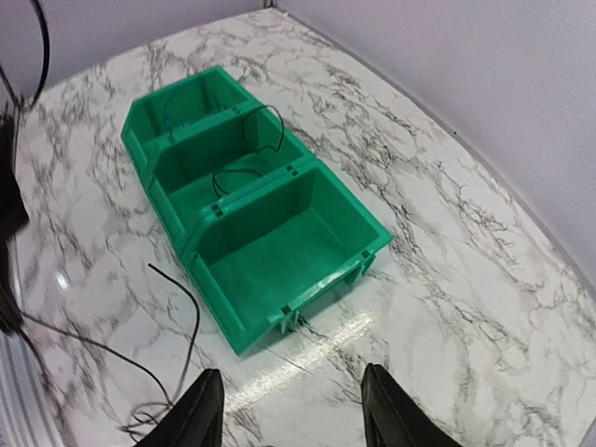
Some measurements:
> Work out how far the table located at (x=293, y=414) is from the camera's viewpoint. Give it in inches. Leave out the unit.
10.9
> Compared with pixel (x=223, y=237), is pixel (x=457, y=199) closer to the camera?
nope
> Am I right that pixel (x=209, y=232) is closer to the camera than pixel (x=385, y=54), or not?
yep
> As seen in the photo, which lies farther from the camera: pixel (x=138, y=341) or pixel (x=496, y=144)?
pixel (x=496, y=144)
